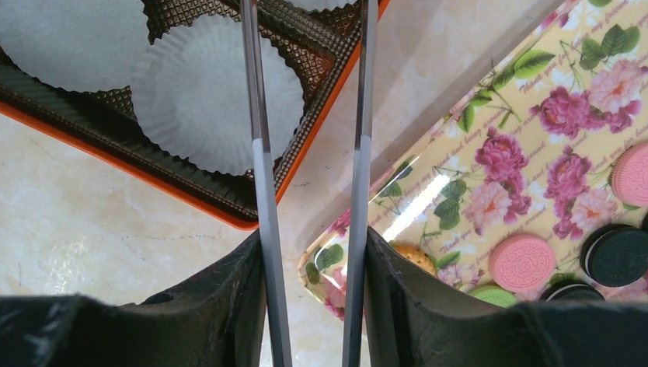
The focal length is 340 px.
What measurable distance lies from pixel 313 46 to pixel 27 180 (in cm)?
22.1

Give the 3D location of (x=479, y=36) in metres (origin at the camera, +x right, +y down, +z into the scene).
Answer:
(0.097, -0.091, 0.207)

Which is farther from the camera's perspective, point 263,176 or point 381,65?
point 381,65

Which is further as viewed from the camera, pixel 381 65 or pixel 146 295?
pixel 146 295

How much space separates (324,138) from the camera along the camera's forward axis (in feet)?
0.74

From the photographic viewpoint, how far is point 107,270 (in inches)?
9.92

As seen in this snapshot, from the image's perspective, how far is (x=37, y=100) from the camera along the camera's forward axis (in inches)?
7.00

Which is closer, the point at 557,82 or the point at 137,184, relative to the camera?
the point at 557,82

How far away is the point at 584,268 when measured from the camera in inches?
9.46

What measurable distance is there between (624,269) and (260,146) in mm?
271

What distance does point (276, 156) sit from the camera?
0.686 ft

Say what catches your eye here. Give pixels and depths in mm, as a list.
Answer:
- floral tray [493, 123]: 218 mm

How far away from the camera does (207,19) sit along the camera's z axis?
0.18 metres

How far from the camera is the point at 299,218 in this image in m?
0.24

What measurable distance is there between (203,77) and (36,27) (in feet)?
0.33

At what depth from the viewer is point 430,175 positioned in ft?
0.75

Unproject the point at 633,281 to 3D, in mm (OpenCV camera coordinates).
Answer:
(222, 70, 236)

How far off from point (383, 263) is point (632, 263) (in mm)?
242
